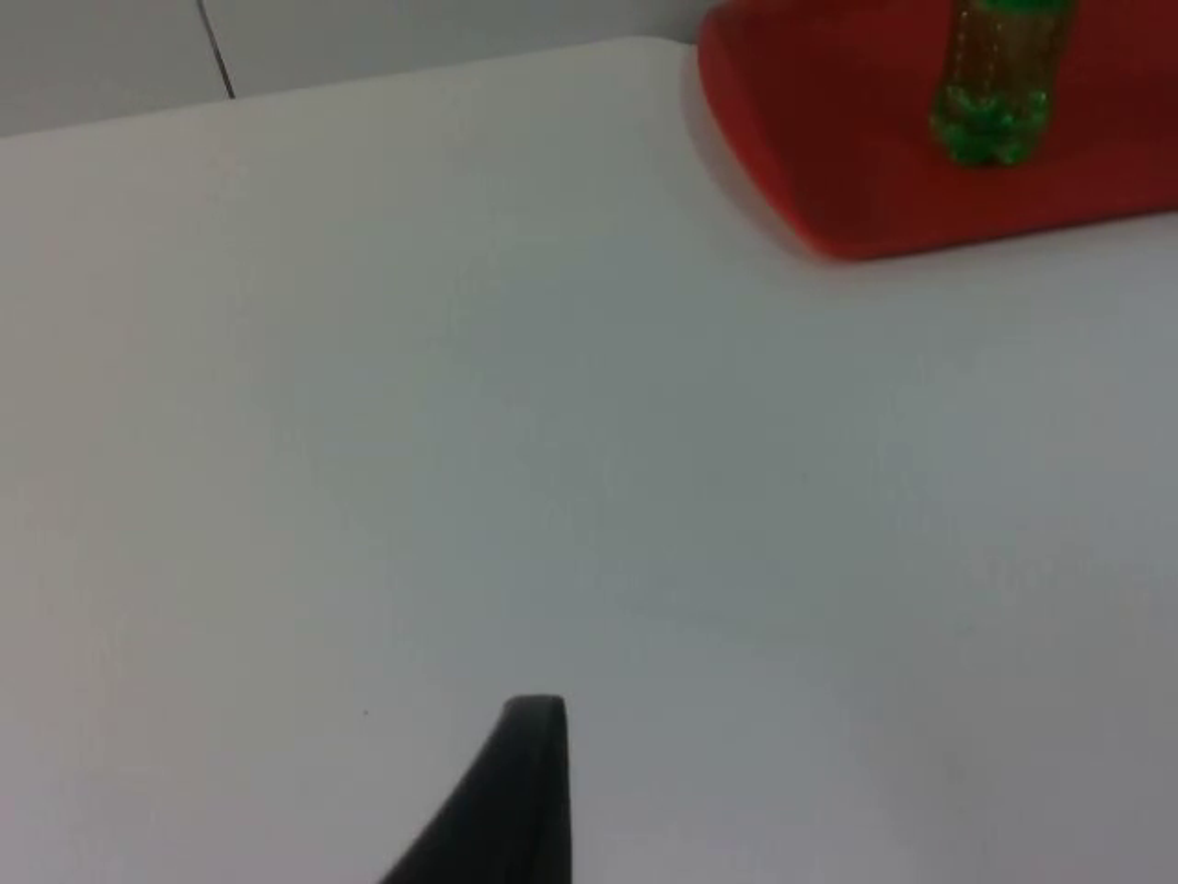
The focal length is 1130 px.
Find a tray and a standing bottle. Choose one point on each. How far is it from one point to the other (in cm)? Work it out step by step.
Tray: pixel (829, 150), depth ≈ 65.5 cm
Standing bottle: pixel (994, 83), depth ≈ 59.8 cm
Difference across the image ≈ 7.7 cm
Depth difference = 65.5 − 59.8 = 5.7 cm
Distance = √(difference across the image² + depth difference²) = √(7.7² + 5.7²) = 9.6 cm
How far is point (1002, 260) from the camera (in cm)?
60.0
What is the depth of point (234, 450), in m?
0.54
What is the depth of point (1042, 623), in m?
0.46
